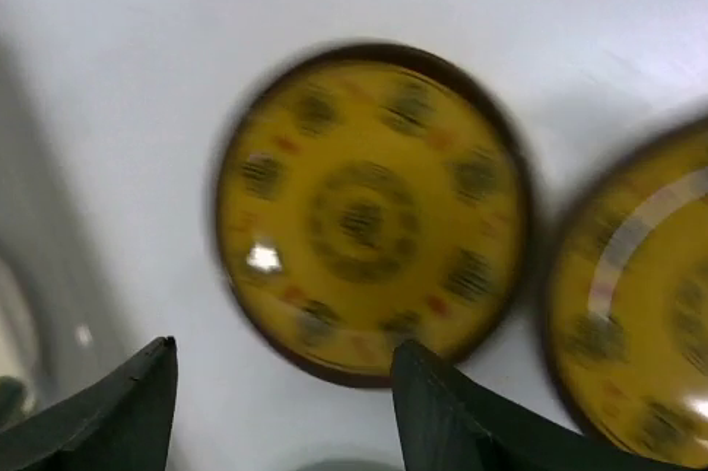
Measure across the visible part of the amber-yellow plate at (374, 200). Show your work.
True span ≈ 14.4 cm
Opposite edges: (224, 267), (520, 157)
Span in pixels = √((520 - 224)² + (267 - 157)²) = 316 px
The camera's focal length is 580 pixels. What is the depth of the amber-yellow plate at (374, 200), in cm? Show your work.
Depth = focal length × true span / span in pixels = 580 × 14.4 / 316 = 26.4 cm
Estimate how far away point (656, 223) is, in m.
0.208
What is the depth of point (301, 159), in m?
0.267
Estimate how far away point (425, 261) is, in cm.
25.1
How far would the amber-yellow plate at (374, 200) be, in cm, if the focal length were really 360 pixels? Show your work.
Depth = focal length × true span / span in pixels = 360 × 14.4 / 316 = 16.4 cm
